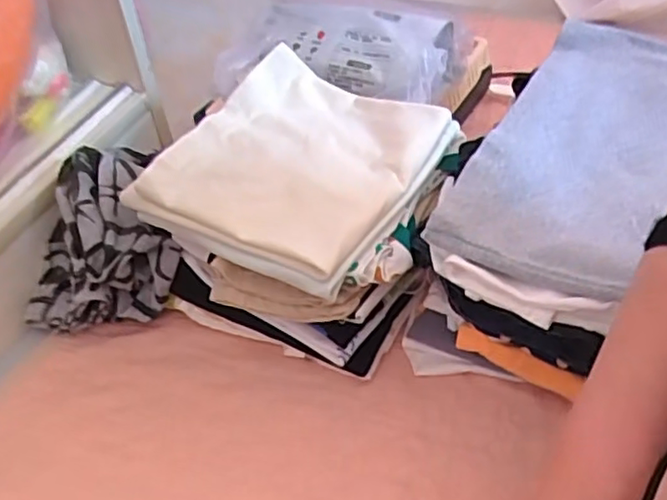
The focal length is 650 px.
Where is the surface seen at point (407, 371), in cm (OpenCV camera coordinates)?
(6.1, 10.0, 53.9)

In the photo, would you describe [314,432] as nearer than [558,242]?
No

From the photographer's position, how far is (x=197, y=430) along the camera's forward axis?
512mm

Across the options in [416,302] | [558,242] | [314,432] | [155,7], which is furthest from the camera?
[155,7]

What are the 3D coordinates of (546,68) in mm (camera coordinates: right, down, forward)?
(191, -162, 587)

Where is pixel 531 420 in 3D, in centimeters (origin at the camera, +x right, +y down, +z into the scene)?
(15.1, 13.0, 49.9)

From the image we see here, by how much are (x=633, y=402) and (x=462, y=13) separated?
2.501ft

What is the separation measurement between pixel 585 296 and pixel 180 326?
34.2 cm

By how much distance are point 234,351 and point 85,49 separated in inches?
13.44

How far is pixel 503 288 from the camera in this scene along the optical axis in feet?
1.45

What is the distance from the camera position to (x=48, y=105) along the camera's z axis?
0.62m

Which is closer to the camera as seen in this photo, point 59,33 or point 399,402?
point 399,402

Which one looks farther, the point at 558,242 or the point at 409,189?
the point at 409,189

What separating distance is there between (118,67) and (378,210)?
337 mm

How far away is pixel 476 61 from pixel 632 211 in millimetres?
354

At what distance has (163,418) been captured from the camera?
0.52 m

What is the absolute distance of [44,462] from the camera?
0.49m

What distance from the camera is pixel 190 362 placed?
558 millimetres

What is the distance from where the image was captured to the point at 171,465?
491 mm

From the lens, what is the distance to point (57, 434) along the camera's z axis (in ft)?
1.68

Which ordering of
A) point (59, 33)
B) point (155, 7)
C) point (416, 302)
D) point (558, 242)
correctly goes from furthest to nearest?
point (155, 7) → point (59, 33) → point (416, 302) → point (558, 242)

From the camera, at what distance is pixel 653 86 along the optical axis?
56.8cm

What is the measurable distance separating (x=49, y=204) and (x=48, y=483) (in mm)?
240
